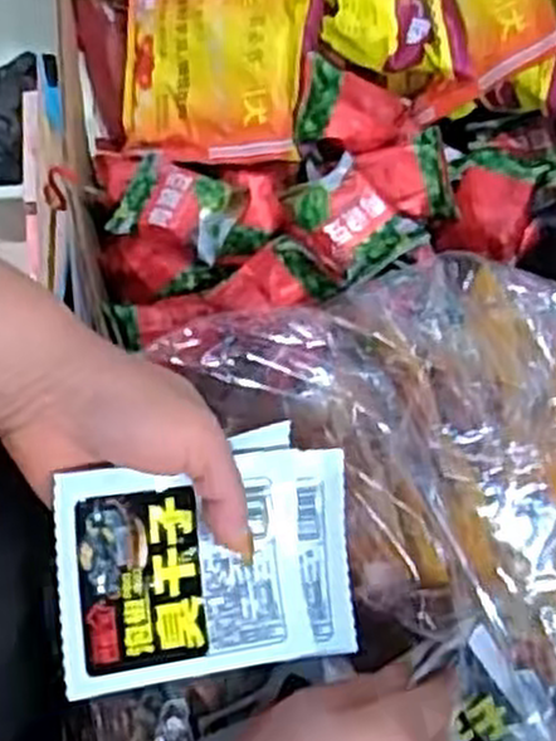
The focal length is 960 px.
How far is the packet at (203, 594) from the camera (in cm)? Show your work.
Edges: (57, 596), (348, 553)
Actual span ~ 13.2 cm
Apparent span = sqrt((348 - 57)**2 + (596 - 553)**2) = 294 px
Distance = focal length * actual span / apparent span = 960 * 13.2 / 294 = 43.1 cm
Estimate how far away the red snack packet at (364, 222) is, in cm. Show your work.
Edges: (309, 181), (383, 269)
Actual span ~ 6.4 cm
Apparent span = sqrt((383 - 309)**2 + (269 - 181)**2) = 115 px
Distance = focal length * actual span / apparent span = 960 * 6.4 / 115 = 53.4 cm
